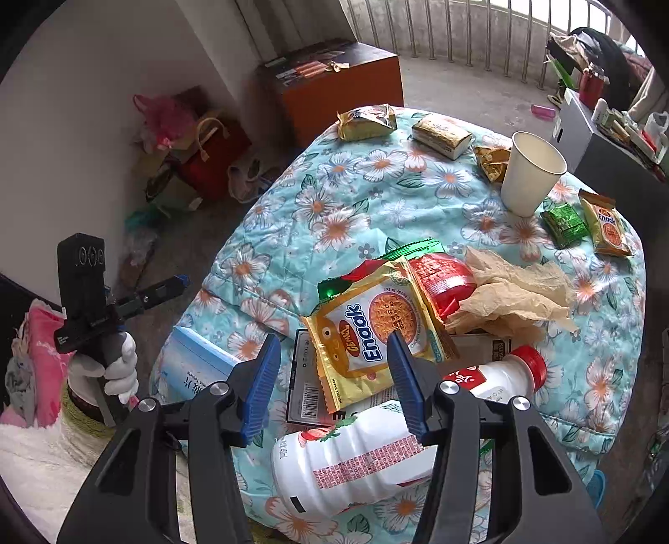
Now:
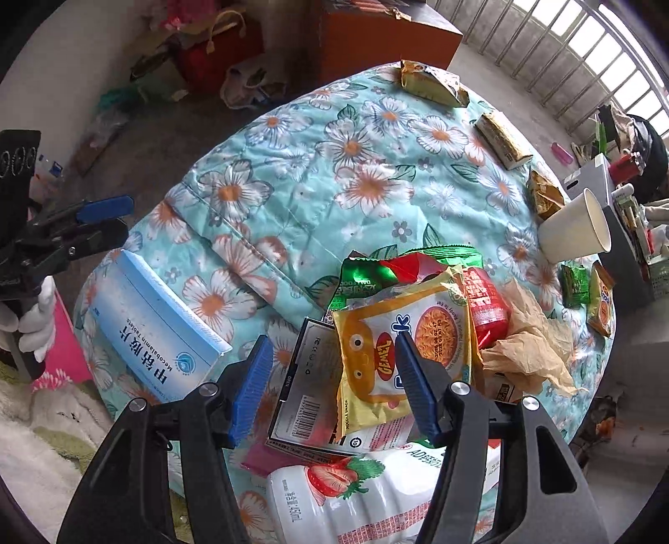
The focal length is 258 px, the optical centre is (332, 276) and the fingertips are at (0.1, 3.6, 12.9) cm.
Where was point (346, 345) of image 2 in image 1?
[321, 337]
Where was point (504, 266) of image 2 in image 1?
[471, 242]
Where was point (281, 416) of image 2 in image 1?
[292, 402]
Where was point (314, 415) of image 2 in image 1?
[316, 397]
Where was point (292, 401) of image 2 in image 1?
[298, 389]
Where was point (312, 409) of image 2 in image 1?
[313, 392]
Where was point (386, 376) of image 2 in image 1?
[355, 353]
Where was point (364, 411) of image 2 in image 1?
[350, 386]
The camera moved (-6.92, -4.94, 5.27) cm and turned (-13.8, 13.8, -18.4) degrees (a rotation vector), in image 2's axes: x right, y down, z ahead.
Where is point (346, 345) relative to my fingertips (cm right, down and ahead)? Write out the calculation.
Same point in image 1: (321, 337)
Lens distortion: small
Corrected for the turn = (321, 337) rotated by (13.8, -13.8, 18.4) degrees = (249, 259)
Disparity in x = 249 − 346 = -97 px
Pixels from centre = 249 − 332 = -83 px
Depth = (focal length × move right − pixels from centre × move ahead) ÷ disparity = (258 × (-6.92) − (-83) × 5.27) ÷ (-97) = (-1785.36 − (-437.41)) ÷ (-97) = -1347.95 ÷ (-97) = 13.9 cm
Right of the camera = (x − centre x) × depth ÷ focal length = (346 − 332) × 13.9 ÷ 258 = 0.8 cm
Down from the camera = (y − centre y) × depth ÷ focal length = (345 − 276) × 13.9 ÷ 258 = 3.7 cm
Offset = (right, down, depth) − fingertips = (0.8, 3.7, 13.9) − (0.1, 3.6, 12.9) = (0.7, 0.1, 1.0) cm
Would closing now pinch that exact spot? maybe
